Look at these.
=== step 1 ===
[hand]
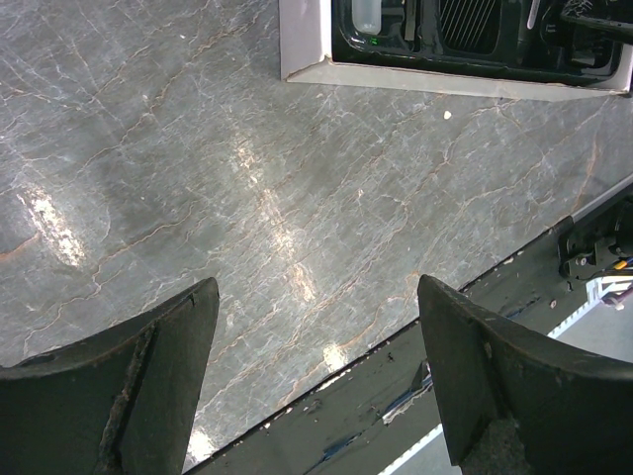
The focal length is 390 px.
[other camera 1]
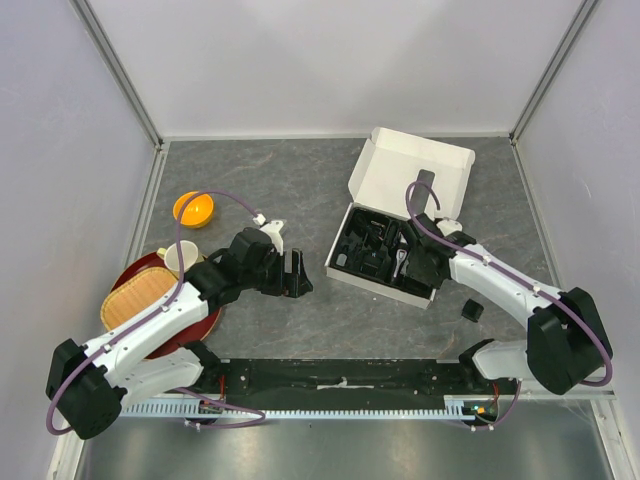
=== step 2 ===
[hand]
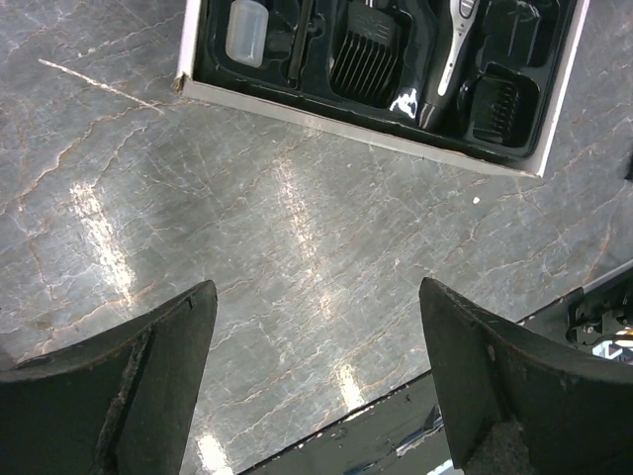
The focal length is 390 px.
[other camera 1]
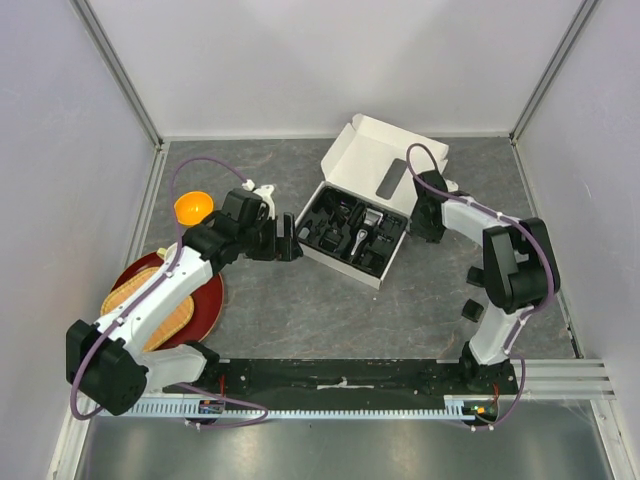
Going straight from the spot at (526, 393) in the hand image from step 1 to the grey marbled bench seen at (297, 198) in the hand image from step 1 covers 21 cm.
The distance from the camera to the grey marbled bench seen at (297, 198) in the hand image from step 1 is 26 cm.
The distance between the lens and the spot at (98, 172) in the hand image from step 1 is 21 cm.
